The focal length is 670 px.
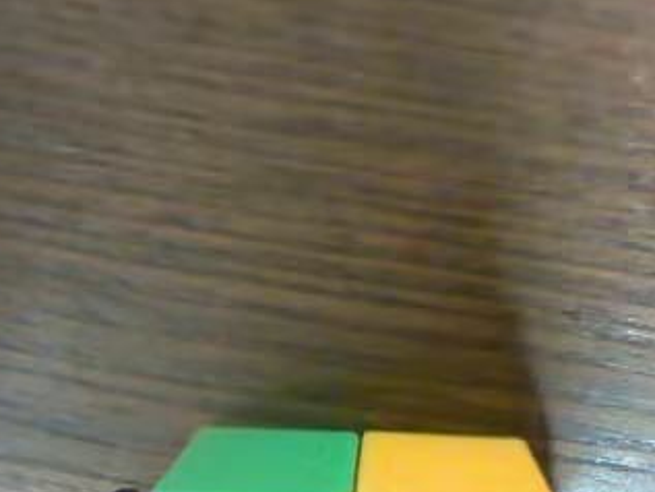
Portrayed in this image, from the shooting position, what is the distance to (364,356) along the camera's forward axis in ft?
0.330

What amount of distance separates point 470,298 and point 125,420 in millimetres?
57

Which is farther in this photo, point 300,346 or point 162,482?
point 300,346

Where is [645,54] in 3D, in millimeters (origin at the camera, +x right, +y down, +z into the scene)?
(45, -27, 93)

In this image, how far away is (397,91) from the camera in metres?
0.096

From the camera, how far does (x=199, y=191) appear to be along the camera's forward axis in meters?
0.100

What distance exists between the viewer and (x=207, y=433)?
0.322 ft

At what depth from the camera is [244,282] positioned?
0.101 metres

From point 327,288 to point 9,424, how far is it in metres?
0.055

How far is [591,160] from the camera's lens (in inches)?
3.74

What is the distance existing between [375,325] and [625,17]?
0.056 m

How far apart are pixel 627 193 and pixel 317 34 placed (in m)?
0.050

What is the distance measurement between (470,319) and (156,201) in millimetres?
50

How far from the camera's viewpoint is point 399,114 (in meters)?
0.097

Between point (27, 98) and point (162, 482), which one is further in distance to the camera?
point (27, 98)

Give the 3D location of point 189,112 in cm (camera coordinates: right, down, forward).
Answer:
(-2.0, -1.9, 9.9)

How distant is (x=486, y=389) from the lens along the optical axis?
0.326 feet

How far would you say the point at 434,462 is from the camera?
88 mm

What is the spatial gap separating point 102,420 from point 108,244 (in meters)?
0.028

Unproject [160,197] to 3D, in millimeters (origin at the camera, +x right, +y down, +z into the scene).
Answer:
(-25, -7, 101)
